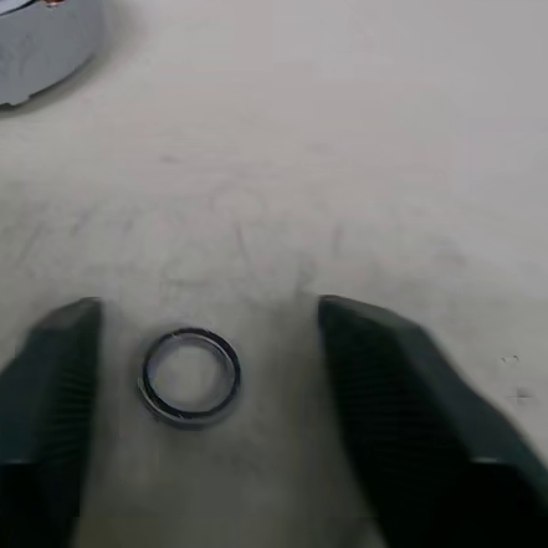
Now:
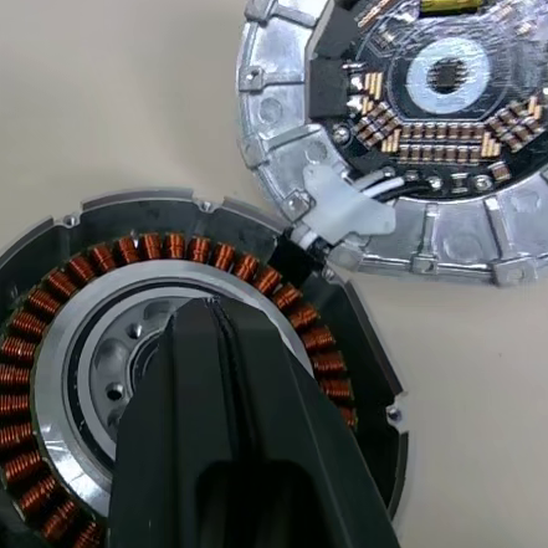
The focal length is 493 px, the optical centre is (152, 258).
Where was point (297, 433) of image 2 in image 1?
on the gripper
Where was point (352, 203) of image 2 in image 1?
out of view
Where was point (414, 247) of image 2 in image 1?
out of view
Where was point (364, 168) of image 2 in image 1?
out of view
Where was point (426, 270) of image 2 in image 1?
out of view
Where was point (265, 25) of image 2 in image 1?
out of view
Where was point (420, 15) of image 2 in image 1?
out of view
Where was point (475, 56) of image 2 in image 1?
out of view
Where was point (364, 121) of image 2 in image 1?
out of view
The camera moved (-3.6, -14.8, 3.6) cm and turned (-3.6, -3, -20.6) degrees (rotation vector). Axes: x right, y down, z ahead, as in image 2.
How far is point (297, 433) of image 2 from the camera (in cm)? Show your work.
Same point in image 1: it moves with the camera, so can't triangulate
Depth by eye ≈ 6.0 cm
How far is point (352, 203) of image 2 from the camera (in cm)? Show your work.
Same point in image 1: out of view, so can't triangulate
Depth by eye ≈ 10.2 cm
